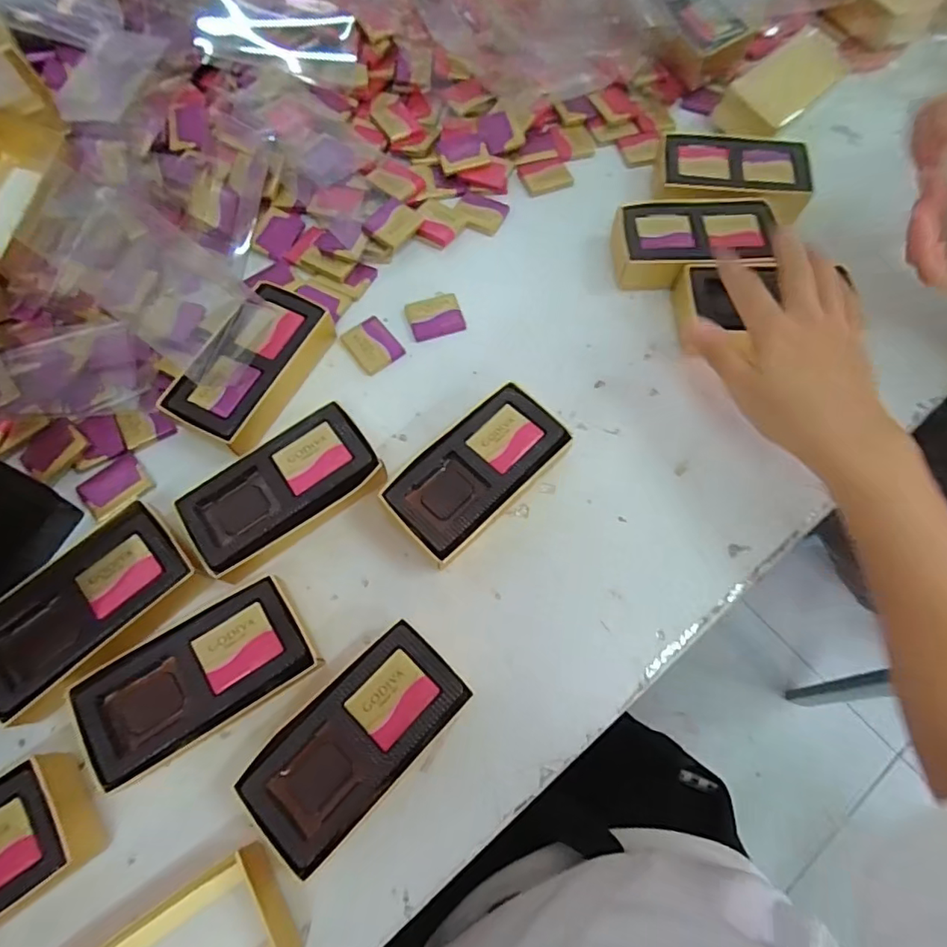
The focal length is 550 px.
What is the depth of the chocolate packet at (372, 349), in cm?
39.6
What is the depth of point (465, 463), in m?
0.327
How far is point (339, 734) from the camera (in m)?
0.269
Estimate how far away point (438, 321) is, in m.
0.402
